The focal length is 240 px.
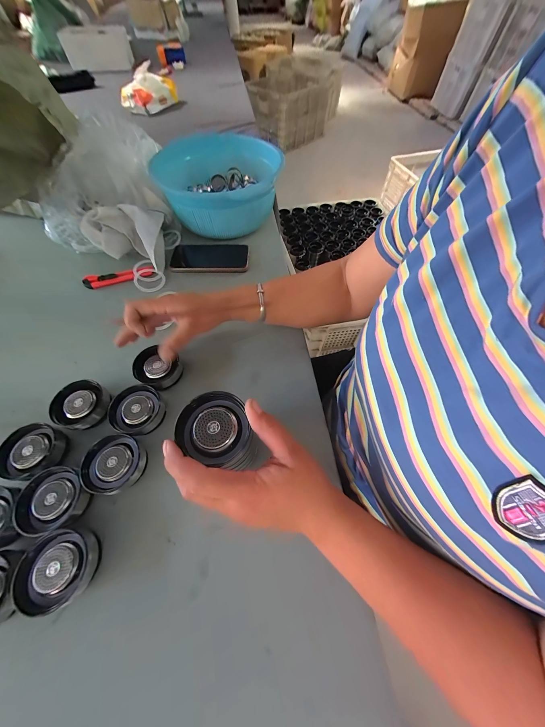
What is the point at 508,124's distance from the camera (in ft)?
0.56

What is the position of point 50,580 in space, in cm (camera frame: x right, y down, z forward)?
(-22.6, 22.1, 23.9)

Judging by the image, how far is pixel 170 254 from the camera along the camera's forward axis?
54.2cm

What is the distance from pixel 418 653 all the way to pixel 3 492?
0.45 metres

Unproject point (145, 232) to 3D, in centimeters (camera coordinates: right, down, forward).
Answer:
(-24.5, -25.3, 45.5)

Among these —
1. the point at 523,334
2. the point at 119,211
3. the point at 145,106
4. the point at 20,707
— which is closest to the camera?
the point at 523,334

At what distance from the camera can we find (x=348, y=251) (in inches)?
38.93

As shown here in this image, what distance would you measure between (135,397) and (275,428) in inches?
9.09

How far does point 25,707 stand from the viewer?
21.5cm

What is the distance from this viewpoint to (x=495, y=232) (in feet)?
0.56

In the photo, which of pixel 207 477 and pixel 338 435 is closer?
pixel 207 477

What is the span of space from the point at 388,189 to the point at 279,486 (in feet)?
6.38

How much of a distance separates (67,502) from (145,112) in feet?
4.64

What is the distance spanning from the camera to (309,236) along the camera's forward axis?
1030 millimetres

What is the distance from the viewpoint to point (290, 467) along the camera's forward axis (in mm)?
202

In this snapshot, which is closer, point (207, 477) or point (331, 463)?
point (207, 477)

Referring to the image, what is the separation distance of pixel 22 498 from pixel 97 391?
0.461ft

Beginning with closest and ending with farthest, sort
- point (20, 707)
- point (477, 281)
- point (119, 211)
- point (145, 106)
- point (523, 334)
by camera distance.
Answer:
1. point (523, 334)
2. point (477, 281)
3. point (20, 707)
4. point (119, 211)
5. point (145, 106)

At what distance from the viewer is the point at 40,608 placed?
225 mm

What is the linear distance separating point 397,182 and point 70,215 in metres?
1.72

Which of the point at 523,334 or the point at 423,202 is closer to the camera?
the point at 523,334

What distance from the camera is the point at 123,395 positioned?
331 mm

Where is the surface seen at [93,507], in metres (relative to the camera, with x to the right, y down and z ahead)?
(-0.223, 0.180, 0.294)
